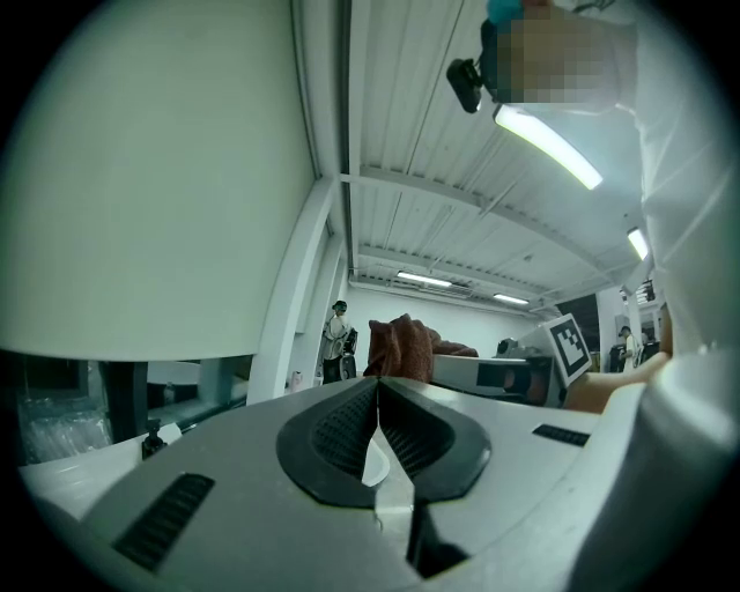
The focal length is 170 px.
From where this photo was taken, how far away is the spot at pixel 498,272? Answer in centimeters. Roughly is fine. 319 cm
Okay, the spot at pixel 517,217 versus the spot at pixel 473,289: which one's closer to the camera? The spot at pixel 517,217
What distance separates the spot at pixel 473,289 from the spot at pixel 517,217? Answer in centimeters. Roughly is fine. 253 cm
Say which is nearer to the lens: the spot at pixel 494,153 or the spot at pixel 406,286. The spot at pixel 494,153
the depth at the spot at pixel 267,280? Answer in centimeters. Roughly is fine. 105 cm
